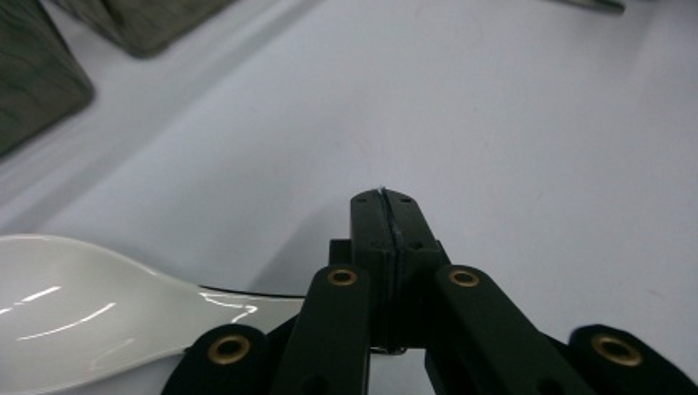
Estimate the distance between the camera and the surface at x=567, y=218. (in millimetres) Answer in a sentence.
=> The depth of the surface at x=567, y=218 is 157 millimetres.
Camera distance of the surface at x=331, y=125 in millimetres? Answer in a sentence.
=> The surface at x=331, y=125 has a depth from the camera of 161 millimetres.
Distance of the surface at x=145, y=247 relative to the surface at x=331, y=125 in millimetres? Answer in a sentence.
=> The distance of the surface at x=331, y=125 from the surface at x=145, y=247 is about 89 millimetres.
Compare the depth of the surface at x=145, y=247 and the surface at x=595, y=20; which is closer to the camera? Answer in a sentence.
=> Of the surface at x=145, y=247 and the surface at x=595, y=20, the one in front from the camera's view is the surface at x=145, y=247.
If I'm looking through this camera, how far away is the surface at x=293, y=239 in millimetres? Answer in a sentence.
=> In camera coordinates, the surface at x=293, y=239 has a depth of 135 millimetres.
